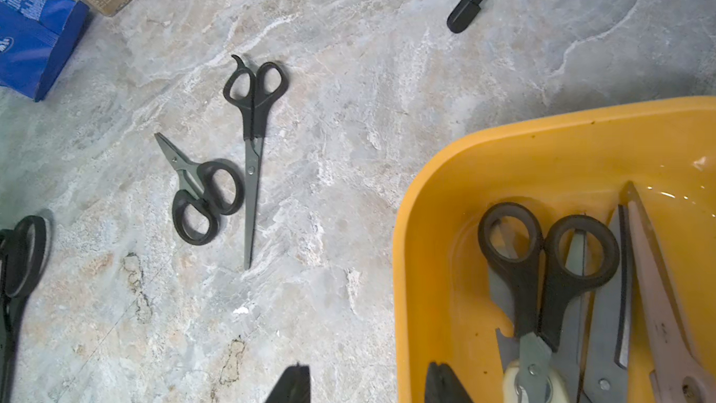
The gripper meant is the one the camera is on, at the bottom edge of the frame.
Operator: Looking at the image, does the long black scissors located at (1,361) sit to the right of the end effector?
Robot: No.
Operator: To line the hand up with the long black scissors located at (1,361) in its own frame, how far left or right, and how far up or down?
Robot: Left 28.7 centimeters, down 15.6 centimeters.
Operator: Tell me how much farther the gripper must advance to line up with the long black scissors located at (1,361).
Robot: 12.7 centimeters.
